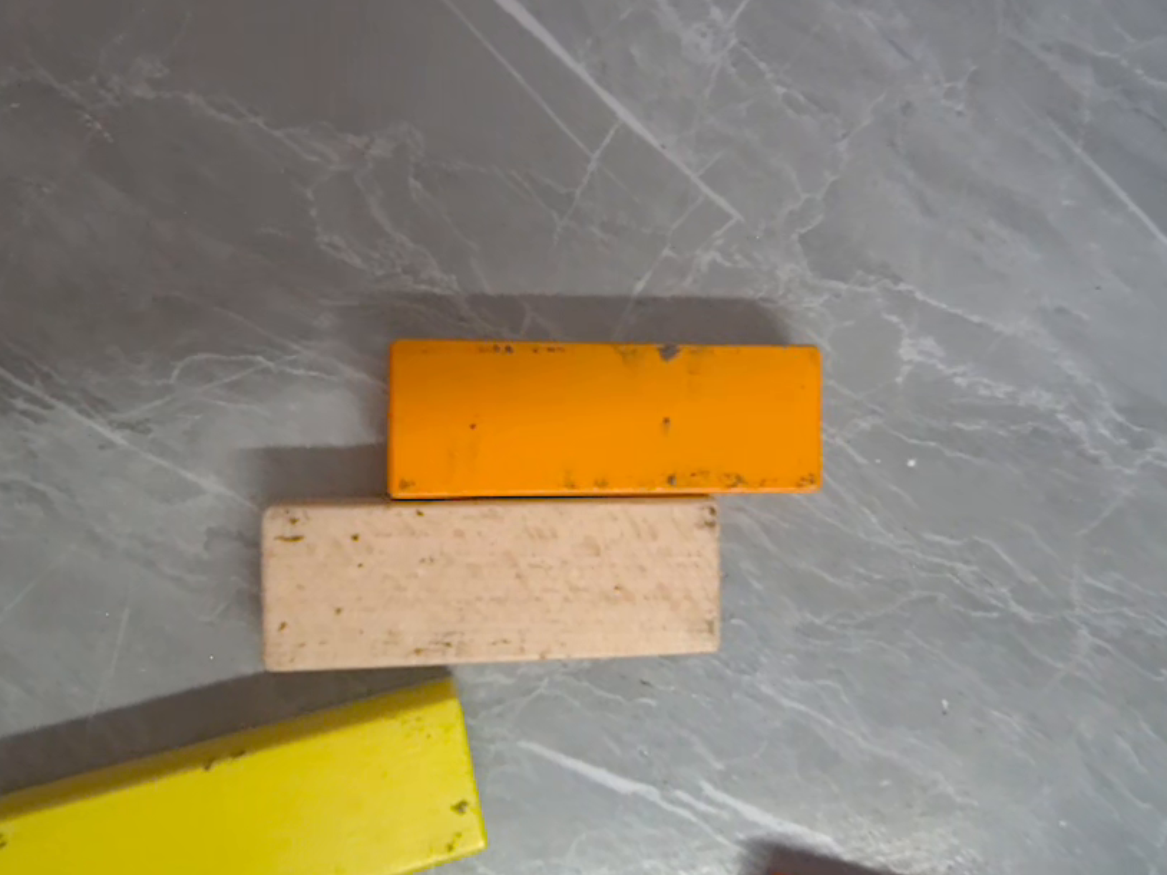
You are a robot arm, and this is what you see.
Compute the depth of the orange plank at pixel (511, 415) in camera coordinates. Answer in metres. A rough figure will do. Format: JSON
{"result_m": 0.19}
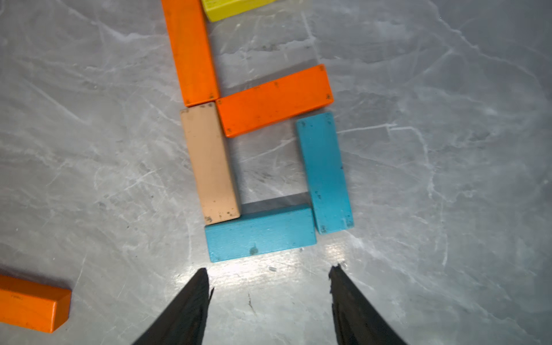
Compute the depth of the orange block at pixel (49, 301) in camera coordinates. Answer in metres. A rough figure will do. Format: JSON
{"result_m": 0.17}
